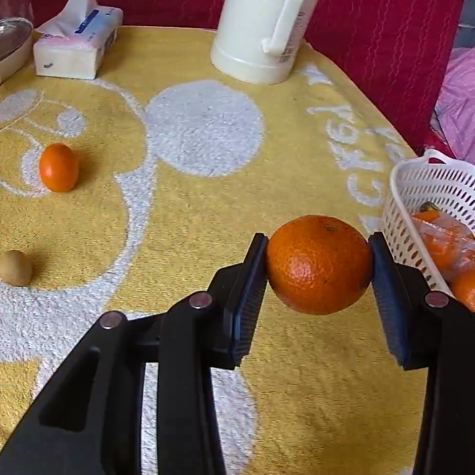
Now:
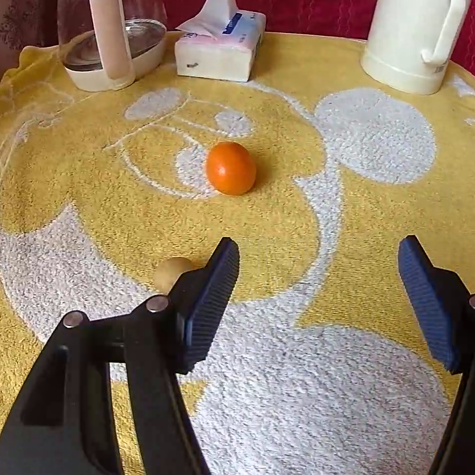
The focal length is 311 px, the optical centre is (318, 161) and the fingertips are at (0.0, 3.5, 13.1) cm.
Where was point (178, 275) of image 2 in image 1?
[15, 266]
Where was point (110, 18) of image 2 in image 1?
out of view
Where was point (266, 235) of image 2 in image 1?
[84, 229]
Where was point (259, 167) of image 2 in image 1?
[83, 166]
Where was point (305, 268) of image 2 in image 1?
[113, 259]
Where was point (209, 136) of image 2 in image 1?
[49, 137]
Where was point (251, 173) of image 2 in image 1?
[73, 172]
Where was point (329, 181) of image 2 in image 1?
[144, 176]
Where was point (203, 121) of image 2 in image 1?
[47, 123]
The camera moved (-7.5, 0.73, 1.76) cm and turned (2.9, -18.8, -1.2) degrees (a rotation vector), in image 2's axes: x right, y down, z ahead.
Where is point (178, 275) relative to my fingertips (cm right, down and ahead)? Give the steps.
Same point in image 1: (15, 266)
Lens distortion: too large to triangulate
Depth: about 15.4 cm
Right of the camera: about -7.9 cm
Down from the camera: about 6.4 cm
Offset = (right, down, depth) - fingertips = (-7.9, 6.4, 15.4) - (0.0, 3.5, 13.1) = (-7.9, 2.9, 2.3) cm
Between the fingers? no
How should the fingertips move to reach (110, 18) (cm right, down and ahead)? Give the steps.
Same point in image 1: out of view, so can't triangulate
Depth: about 21.7 cm
Right of the camera: about -19.2 cm
Down from the camera: about -13.2 cm
Offset = (right, down, depth) - fingertips = (-19.2, -13.2, 21.7) - (0.0, 3.5, 13.1) = (-19.2, -16.7, 8.6) cm
Between the fingers? no
